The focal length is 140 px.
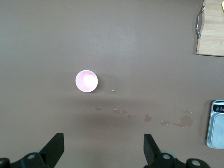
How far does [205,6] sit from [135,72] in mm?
361

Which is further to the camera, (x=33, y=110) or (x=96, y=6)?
(x=33, y=110)

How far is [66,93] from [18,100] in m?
0.205

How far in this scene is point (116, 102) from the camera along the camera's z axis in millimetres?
559

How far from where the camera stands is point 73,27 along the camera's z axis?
521mm

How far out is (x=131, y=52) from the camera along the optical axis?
1.750ft

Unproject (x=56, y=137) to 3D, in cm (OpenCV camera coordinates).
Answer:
(-5.7, 5.2, 13.5)

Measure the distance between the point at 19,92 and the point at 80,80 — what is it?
272mm

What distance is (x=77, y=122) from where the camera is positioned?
1.870 ft

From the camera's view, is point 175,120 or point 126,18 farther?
point 175,120

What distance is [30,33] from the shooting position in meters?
0.523

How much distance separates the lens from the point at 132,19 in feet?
1.697

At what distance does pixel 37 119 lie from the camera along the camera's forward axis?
56.8 cm

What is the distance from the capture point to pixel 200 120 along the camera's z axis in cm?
57.0

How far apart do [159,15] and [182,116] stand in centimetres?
41.9

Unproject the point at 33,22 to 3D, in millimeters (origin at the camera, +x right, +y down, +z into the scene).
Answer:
(-308, -244, 517)
